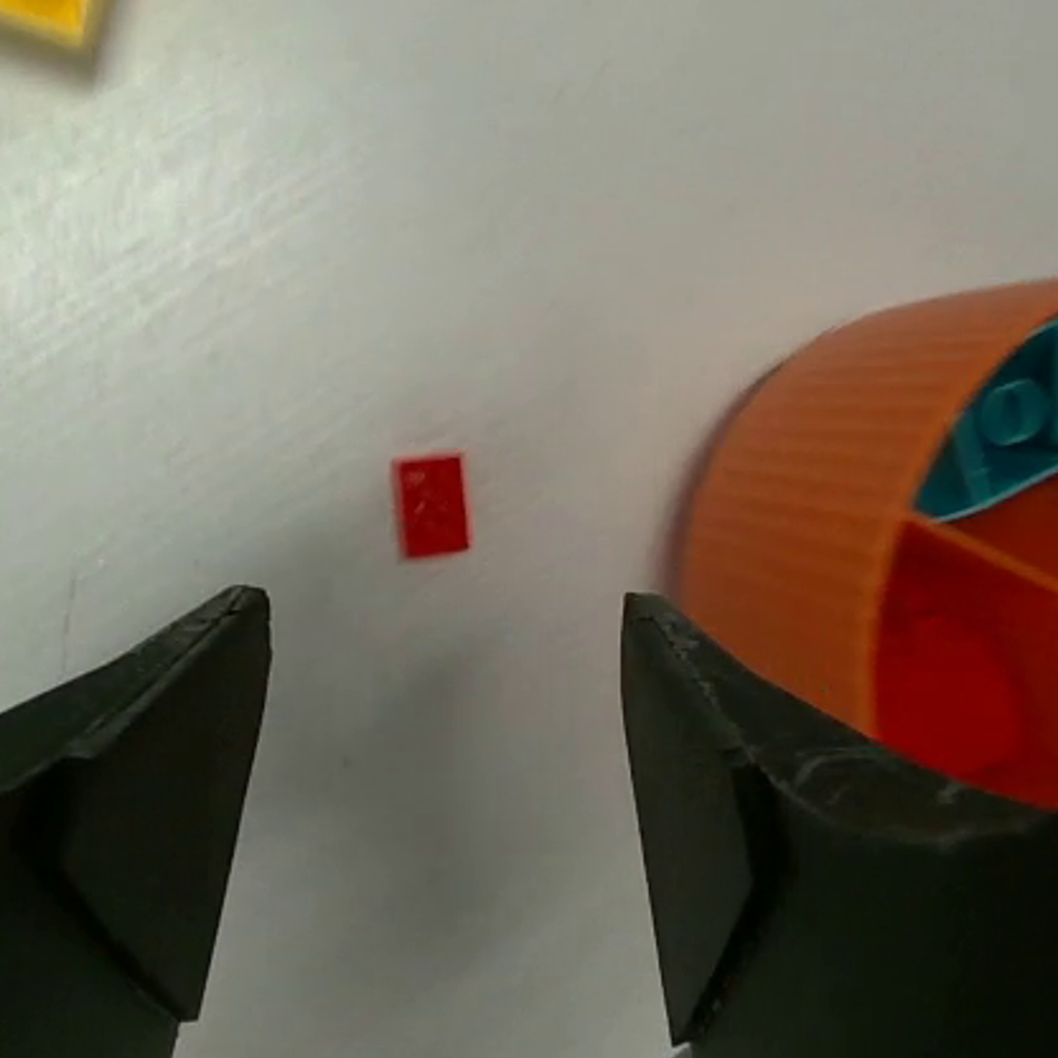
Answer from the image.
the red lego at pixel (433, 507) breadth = 1.8cm
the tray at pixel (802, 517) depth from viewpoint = 19.9cm
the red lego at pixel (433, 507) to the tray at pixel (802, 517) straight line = 8.6cm
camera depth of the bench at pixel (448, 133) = 24.1cm
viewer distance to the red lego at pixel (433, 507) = 24.1cm
